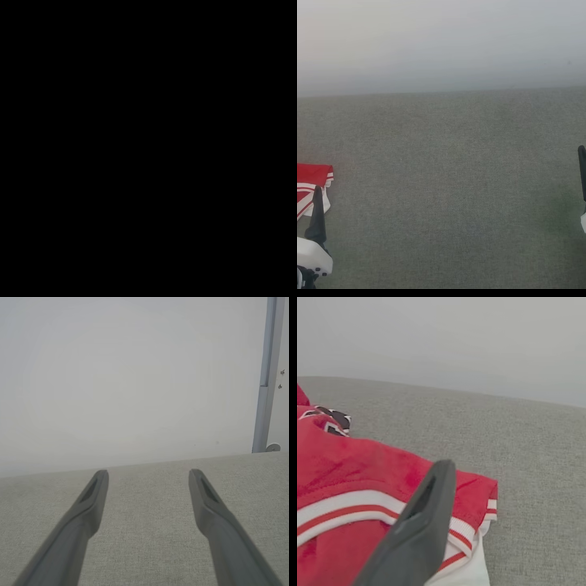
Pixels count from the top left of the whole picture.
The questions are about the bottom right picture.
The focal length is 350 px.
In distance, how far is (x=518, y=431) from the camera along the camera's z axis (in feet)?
1.218

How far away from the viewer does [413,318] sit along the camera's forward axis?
21.37 inches

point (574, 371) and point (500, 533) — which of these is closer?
point (500, 533)

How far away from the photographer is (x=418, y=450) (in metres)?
0.349

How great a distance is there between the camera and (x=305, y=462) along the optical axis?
196 mm

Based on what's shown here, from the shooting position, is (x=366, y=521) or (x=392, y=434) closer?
(x=366, y=521)

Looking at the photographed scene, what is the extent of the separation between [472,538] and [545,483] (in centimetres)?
9.9

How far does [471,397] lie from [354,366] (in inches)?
9.96

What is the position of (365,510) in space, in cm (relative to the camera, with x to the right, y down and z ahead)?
(-3.9, 3.7, 20.8)

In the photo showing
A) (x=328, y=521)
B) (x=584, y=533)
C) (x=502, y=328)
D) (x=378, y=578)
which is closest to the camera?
(x=378, y=578)

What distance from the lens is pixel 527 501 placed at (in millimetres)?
287

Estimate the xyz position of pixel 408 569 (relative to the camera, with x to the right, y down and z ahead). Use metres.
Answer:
(-0.006, 0.026, 0.078)

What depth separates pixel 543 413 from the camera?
15.91 inches

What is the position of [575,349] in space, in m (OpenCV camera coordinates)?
(0.204, -0.144, 0.516)

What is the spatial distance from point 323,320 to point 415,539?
0.560m

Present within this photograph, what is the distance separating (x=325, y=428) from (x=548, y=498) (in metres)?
0.175

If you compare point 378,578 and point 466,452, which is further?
point 466,452

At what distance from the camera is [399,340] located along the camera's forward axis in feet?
1.861

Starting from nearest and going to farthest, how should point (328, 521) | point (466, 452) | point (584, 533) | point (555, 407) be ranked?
point (328, 521) → point (584, 533) → point (466, 452) → point (555, 407)

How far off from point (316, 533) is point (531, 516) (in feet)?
0.500

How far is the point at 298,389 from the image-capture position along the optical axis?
0.330 m

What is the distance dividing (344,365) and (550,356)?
0.330m

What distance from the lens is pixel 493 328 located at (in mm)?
526
